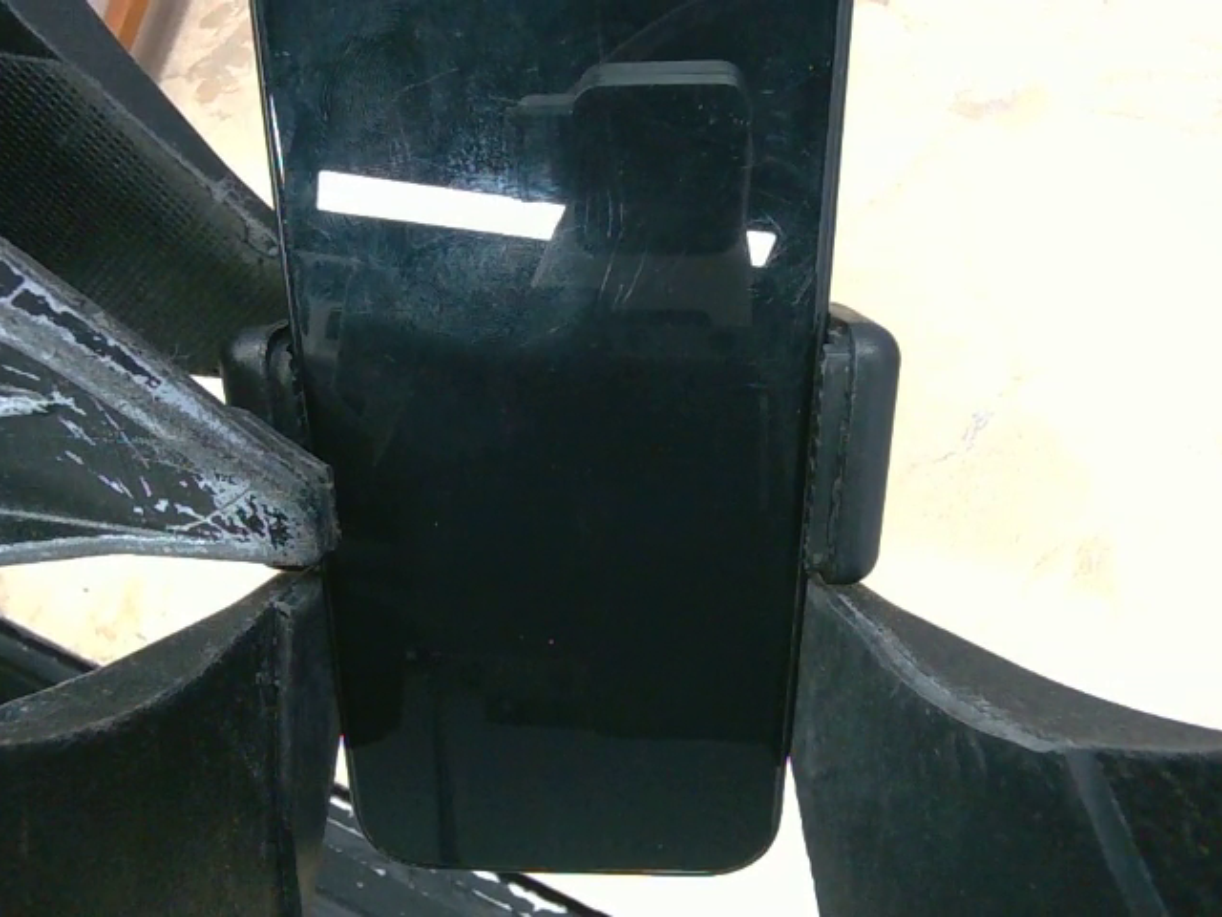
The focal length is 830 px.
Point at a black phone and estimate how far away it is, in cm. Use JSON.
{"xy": [556, 157], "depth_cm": 10.2}
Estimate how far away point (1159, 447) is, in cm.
29.3
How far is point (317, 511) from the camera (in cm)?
10.7
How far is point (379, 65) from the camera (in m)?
0.10
